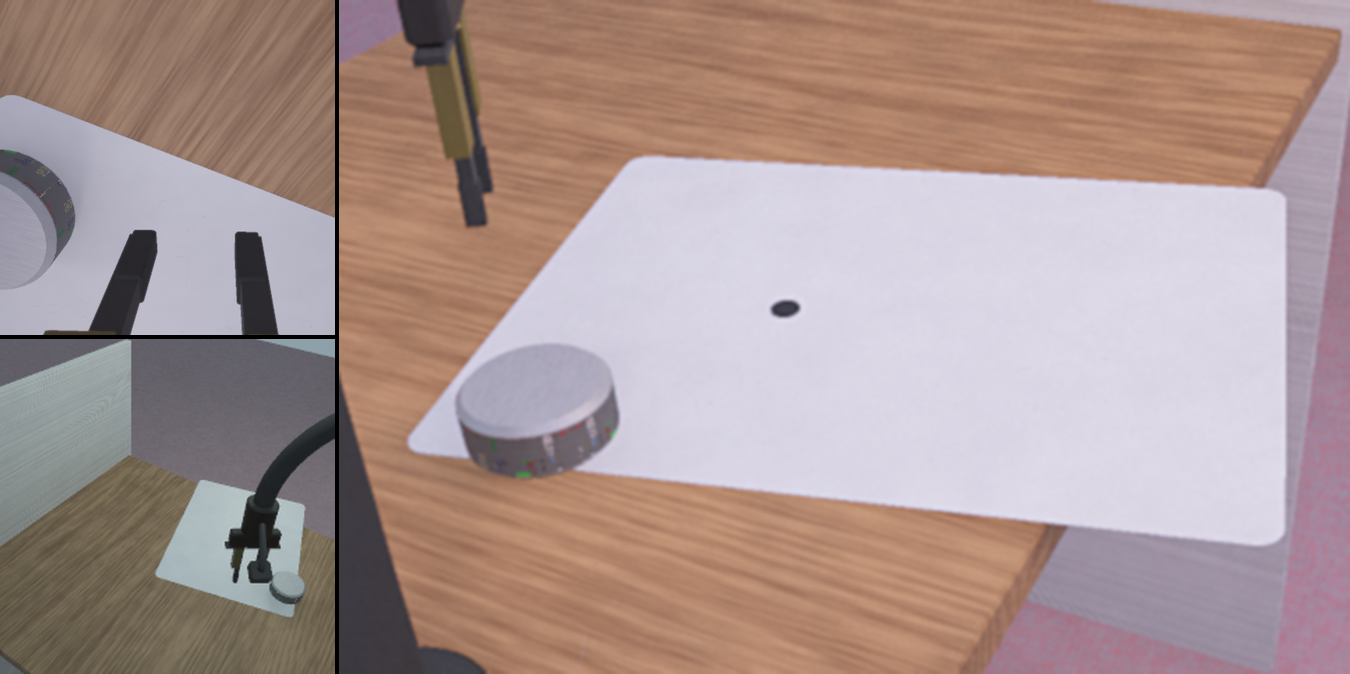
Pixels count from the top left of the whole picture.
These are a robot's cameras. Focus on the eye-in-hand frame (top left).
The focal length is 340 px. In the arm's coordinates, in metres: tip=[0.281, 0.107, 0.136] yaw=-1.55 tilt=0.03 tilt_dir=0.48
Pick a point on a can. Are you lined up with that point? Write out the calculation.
Can: at (5, 219)
Spot straight below the gripper: (206, 169)
Gap right in the image ~ -0.112 m
Gap up in the image ~ -0.019 m
Image right, in the arm's axes = (cos(yaw), sin(yaw)) = (cos(-1.55), sin(-1.55)) = (0.021, -1.000)
Image up, in the arm's axes = (-sin(yaw), cos(yaw)) = (1.000, 0.021)
Move = gap right * image right + gap up * image up = -0.112 * (0.021, -1.000) + (-0.019) * (1.000, 0.021) = (-0.021, 0.112) m
Target = tip + move = (0.281, 0.107) + (-0.021, 0.112) = (0.260, 0.219) m
Length of the move = sqrt((-0.021)**2 + 0.112**2) = 0.114 m
Lined up (within 0.02 m)? 0.114 >= 0.02, so no
